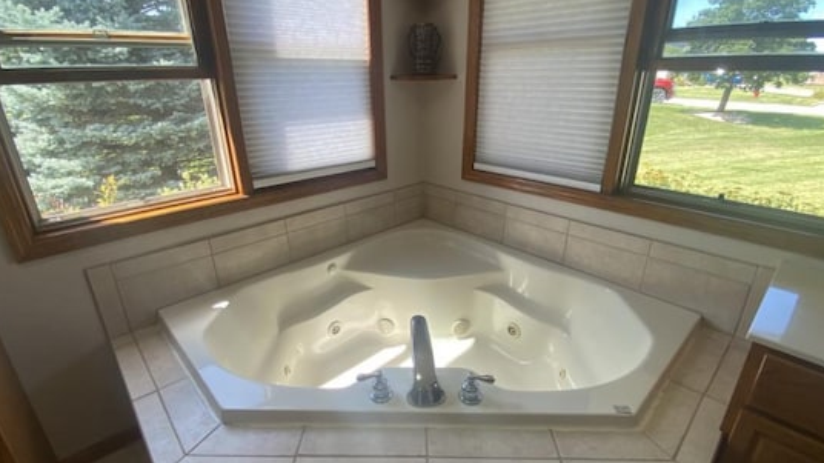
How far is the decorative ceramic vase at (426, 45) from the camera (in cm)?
218.8
